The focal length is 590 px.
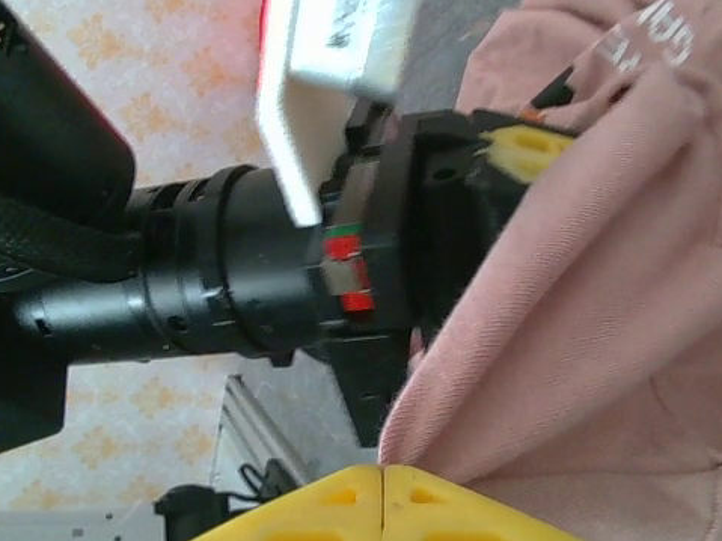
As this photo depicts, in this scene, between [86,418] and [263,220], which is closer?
[263,220]

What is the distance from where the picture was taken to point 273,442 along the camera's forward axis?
643 mm

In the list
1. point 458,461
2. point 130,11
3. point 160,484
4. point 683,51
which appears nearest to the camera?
point 458,461

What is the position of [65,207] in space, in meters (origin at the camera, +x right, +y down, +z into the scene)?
(-0.074, -0.016, 0.151)

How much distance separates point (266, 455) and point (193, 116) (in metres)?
0.419

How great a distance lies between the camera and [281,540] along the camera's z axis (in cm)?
7.1

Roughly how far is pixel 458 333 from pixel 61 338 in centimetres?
13.3

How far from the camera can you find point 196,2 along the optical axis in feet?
2.351

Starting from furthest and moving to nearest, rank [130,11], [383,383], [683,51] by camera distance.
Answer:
1. [130,11]
2. [683,51]
3. [383,383]

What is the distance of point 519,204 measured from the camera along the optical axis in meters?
0.131

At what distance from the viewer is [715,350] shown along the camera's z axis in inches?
5.96

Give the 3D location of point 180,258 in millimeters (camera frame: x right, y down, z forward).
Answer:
(-51, -3, 169)

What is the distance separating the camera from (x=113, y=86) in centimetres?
69.6

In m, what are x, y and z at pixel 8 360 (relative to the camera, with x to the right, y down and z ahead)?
(-0.104, 0.027, 0.177)

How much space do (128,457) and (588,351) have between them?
788 mm

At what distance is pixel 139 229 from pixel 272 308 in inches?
1.86

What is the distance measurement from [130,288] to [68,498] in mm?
721

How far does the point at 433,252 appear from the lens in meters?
0.144

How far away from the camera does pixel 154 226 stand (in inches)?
6.85

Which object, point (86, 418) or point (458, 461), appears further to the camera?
point (86, 418)

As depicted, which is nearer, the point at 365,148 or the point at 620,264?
the point at 620,264

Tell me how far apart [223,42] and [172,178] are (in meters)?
0.181

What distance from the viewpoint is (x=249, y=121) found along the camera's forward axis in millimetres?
772
